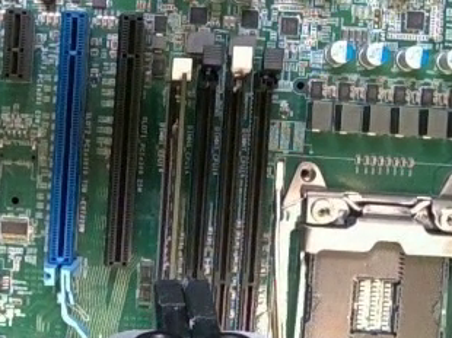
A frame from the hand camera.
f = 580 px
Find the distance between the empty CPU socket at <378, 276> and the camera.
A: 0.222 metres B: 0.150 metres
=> A
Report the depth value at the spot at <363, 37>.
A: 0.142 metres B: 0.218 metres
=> B
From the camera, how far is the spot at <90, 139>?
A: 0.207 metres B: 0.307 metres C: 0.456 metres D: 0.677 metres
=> A
